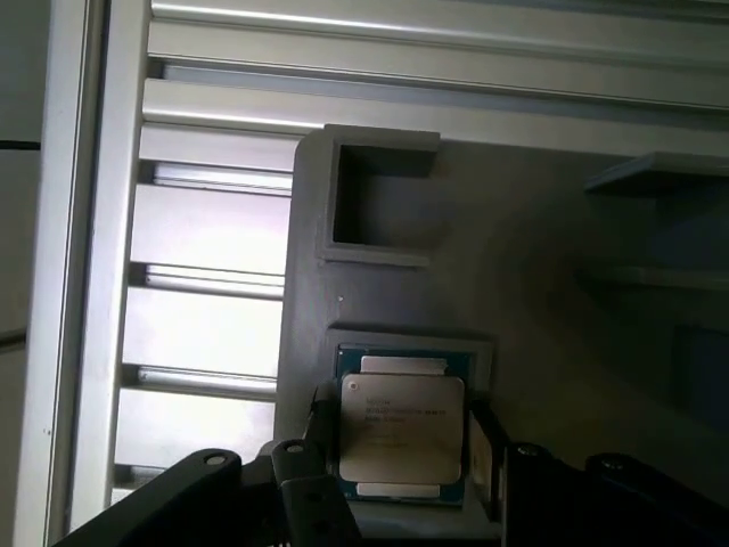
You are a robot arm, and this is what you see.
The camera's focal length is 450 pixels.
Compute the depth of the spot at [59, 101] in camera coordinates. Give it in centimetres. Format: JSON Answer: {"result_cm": 16.9}
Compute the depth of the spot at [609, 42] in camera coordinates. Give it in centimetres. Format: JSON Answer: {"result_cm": 16.9}
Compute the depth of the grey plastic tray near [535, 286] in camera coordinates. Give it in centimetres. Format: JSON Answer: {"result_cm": 16.6}
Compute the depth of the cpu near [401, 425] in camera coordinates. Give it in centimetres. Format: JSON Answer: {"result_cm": 15.5}
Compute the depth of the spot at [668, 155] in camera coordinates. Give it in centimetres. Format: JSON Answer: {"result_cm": 12.9}
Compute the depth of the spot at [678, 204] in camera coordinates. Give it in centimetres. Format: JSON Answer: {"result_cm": 15.4}
